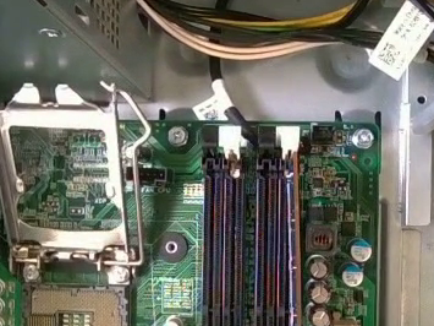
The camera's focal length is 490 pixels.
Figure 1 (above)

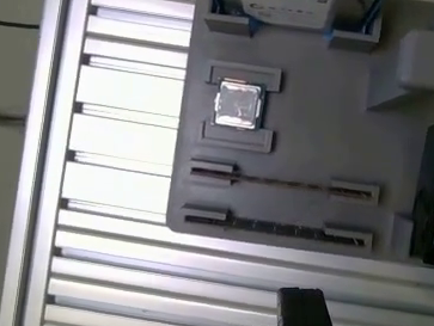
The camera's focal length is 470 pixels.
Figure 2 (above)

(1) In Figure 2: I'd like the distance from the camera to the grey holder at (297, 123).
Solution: 0.364 m
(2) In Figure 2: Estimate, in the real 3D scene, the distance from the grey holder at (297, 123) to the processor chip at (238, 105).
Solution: 0.048 m
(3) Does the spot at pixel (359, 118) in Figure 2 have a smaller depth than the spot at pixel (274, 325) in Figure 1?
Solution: nope
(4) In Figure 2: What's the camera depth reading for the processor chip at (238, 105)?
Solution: 0.358 m
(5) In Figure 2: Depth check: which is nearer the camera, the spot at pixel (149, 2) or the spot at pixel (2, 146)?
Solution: the spot at pixel (149, 2)
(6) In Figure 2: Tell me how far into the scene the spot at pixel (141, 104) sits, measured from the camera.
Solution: 0.386 m
